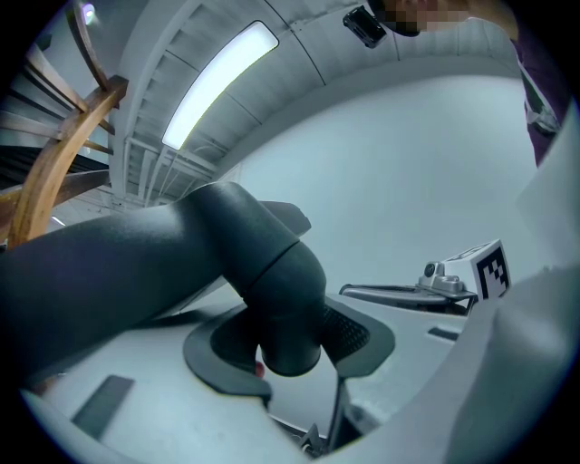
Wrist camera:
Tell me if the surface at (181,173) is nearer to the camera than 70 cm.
No.
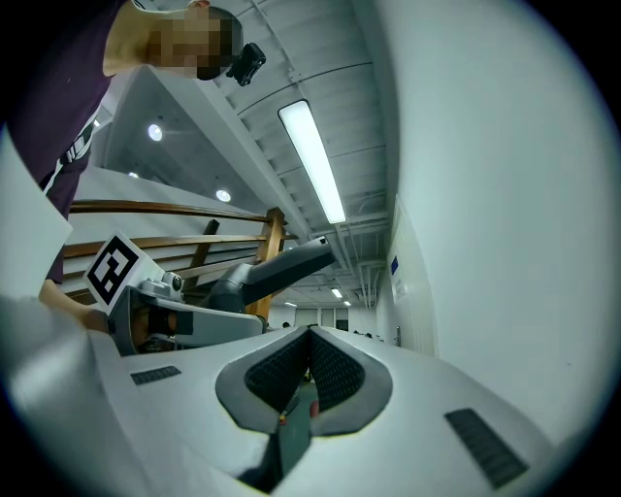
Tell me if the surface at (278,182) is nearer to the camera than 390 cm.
Yes.
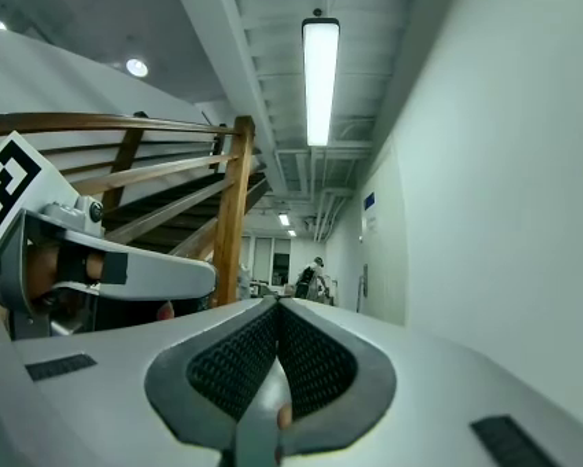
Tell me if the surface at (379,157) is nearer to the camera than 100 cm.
No.
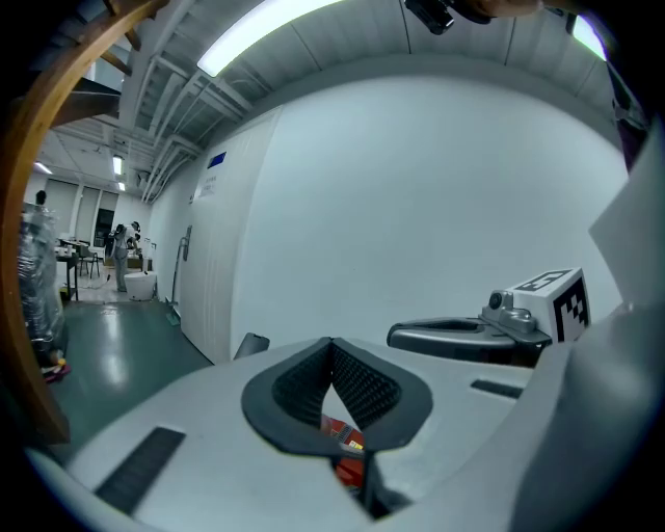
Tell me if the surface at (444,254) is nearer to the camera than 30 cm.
No.
